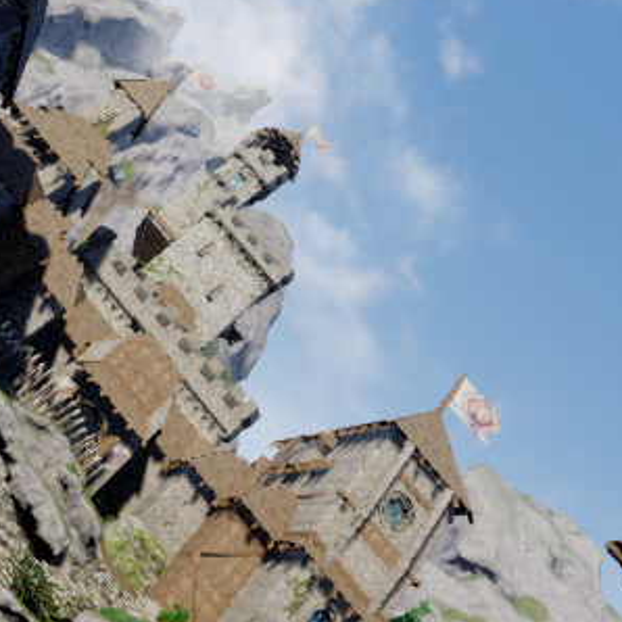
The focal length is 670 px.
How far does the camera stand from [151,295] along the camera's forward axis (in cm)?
5819

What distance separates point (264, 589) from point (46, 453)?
1365 cm

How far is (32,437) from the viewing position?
99.4 ft

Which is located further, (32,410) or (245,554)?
(245,554)

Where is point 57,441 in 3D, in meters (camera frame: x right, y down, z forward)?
(-11.76, 5.71, 30.88)

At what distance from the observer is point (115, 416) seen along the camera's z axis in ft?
132

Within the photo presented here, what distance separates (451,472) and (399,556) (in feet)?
20.8

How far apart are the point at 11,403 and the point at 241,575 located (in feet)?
52.9

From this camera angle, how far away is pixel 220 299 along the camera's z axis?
67413 mm

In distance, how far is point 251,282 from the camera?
69.6 m

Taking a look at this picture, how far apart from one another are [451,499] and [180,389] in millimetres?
24538

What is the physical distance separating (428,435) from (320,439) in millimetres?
8356

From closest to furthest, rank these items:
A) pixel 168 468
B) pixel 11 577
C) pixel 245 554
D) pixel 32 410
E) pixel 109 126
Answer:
pixel 11 577
pixel 32 410
pixel 245 554
pixel 168 468
pixel 109 126

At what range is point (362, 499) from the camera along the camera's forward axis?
4026 centimetres

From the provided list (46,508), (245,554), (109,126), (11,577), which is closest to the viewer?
(11,577)

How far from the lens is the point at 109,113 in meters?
50.7

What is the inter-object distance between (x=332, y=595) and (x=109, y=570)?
11.3 m

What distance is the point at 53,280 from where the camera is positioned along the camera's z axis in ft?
131

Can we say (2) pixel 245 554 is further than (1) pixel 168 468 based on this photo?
No

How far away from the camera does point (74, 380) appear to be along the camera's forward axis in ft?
129

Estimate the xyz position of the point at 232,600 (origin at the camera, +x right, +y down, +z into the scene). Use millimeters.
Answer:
(-4494, 14681, 38253)

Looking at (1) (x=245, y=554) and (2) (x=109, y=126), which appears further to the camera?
(2) (x=109, y=126)

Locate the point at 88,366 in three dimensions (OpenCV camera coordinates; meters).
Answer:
(-13.29, 3.01, 39.25)
